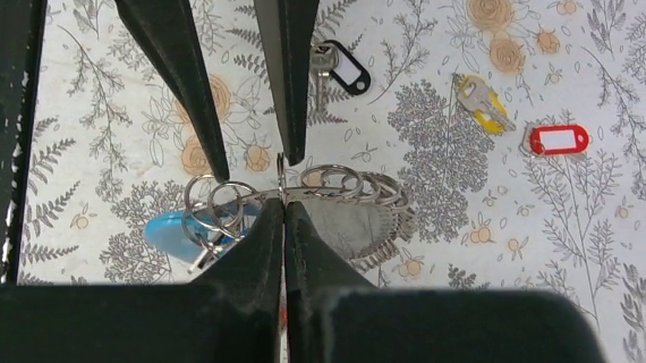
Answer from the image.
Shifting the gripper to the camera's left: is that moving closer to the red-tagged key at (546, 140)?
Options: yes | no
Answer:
no
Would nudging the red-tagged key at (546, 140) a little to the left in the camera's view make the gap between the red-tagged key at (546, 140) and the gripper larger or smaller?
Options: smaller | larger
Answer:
smaller
